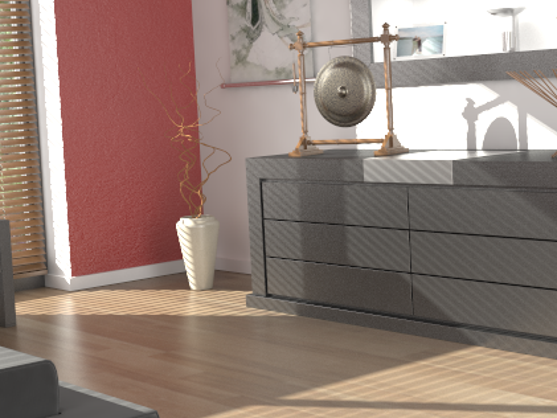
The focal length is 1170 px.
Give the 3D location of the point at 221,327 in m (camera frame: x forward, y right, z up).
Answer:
(4.41, -0.21, -0.44)

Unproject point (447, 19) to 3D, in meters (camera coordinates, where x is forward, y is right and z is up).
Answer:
(4.94, 0.70, 0.79)

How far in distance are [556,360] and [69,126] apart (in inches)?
101

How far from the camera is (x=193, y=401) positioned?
11.0 feet

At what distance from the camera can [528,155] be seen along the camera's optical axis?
4.02 meters

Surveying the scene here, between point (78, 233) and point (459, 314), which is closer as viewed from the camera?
point (459, 314)

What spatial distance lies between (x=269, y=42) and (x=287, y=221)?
1.12 metres

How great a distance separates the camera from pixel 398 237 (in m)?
4.17

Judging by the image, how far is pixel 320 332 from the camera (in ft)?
13.9

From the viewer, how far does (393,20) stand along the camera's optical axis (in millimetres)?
5001

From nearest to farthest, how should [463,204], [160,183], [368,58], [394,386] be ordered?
[394,386] < [463,204] < [368,58] < [160,183]

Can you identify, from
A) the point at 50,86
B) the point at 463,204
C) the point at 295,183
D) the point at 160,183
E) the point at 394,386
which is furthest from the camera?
the point at 160,183

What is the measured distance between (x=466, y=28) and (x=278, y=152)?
1.05 metres

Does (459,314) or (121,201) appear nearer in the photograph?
(459,314)

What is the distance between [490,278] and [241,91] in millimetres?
2035

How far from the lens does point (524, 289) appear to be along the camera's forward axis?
3.81 m

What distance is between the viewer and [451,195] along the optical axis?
13.1ft

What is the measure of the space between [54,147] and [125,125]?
37 centimetres

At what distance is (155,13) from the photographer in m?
5.64

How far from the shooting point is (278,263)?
15.3 feet

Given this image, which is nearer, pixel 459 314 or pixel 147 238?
pixel 459 314

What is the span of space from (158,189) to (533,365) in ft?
8.23

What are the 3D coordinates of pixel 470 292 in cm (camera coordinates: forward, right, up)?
(397, 63, -27)
